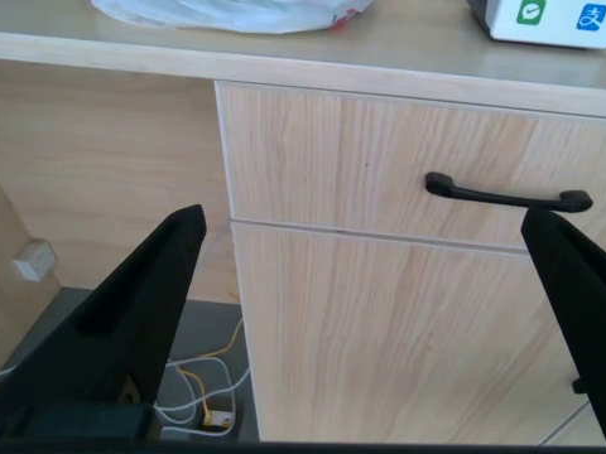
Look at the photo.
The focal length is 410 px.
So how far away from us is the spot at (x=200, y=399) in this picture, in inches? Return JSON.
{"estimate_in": 45.2}
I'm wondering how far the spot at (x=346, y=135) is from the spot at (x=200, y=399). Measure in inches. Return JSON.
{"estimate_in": 40.5}
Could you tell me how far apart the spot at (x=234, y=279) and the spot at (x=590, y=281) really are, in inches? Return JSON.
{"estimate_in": 47.6}
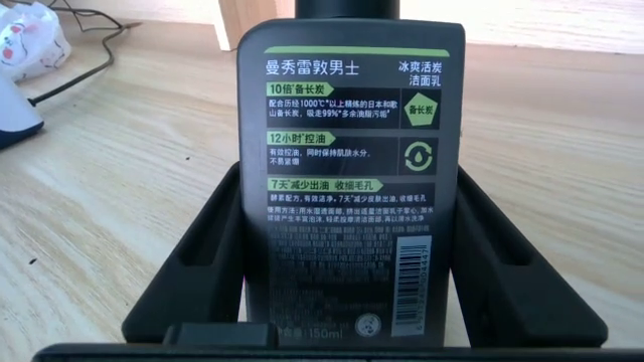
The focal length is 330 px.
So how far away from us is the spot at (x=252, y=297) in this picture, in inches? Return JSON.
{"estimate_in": 3.8}
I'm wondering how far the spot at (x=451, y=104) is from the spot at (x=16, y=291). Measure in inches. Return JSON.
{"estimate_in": 8.7}
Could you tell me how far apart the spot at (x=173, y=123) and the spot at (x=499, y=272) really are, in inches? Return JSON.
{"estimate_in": 11.1}
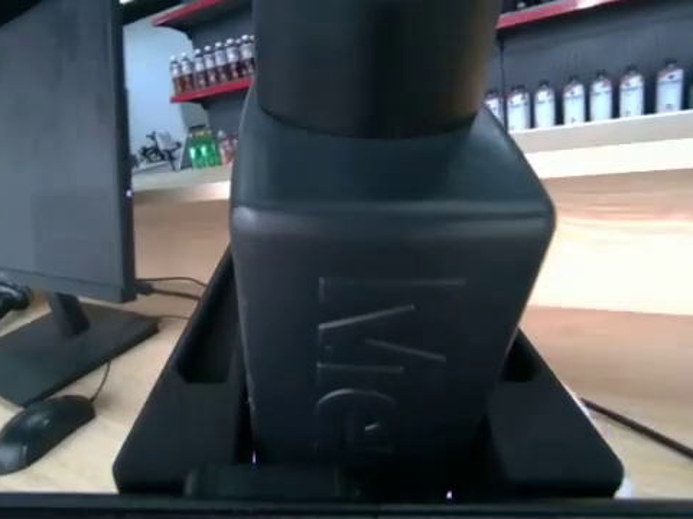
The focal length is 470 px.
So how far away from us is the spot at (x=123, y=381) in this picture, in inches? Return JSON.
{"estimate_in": 19.1}
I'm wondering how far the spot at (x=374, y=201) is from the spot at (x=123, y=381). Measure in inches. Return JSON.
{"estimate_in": 20.4}
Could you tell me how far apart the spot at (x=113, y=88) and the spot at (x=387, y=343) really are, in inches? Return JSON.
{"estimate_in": 16.5}
